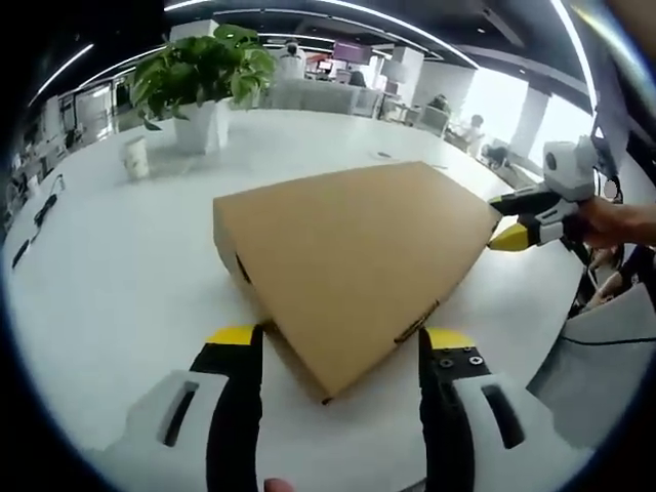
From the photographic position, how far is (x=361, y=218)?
6.22 inches

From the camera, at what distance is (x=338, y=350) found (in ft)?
0.286

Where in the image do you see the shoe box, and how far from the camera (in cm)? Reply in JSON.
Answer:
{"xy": [354, 260], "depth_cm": 12.8}

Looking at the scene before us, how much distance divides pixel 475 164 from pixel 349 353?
1.068 meters

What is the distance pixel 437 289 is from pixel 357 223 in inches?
2.79

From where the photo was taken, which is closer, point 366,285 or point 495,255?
point 366,285

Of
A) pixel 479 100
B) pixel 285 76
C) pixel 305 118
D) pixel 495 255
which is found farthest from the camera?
pixel 479 100

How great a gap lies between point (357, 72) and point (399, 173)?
3.153m

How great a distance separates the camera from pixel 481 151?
3718mm

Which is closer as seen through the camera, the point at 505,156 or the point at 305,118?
the point at 305,118

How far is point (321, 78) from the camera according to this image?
14.172 ft

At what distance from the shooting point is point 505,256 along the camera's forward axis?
321 mm

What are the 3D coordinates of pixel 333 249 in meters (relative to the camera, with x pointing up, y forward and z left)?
(-0.007, 0.130, 0.002)

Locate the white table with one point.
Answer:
(112, 276)

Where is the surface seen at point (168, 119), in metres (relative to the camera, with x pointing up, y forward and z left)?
(0.567, 0.685, 0.808)

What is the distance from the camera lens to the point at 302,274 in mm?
113

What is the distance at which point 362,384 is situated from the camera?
0.484 ft

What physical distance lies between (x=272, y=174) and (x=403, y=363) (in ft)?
1.167

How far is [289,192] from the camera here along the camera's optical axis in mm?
164
